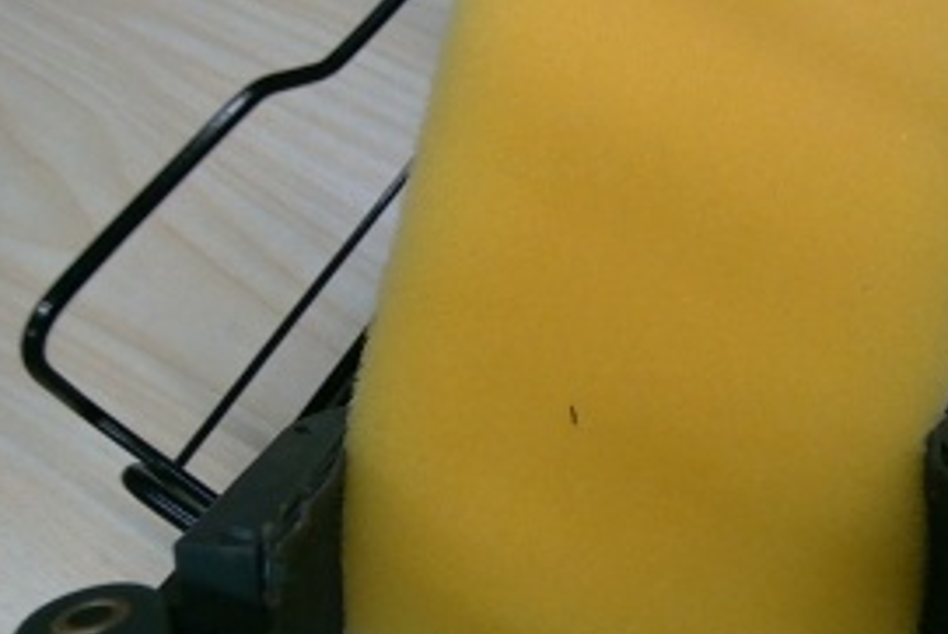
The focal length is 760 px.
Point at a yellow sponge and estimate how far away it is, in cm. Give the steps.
Position in the image: (666, 331)
Edge pixels: (385, 280), (947, 378)
Size in pixels = √((947 − 385)² + (378 − 280)²) = 570 px
Actual size ≈ 6.6 cm
Distance = focal length × actual size / size in pixels = 760 × 6.6 / 570 = 8.8 cm
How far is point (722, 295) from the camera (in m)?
0.086
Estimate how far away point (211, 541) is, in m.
0.066
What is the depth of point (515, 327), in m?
0.086
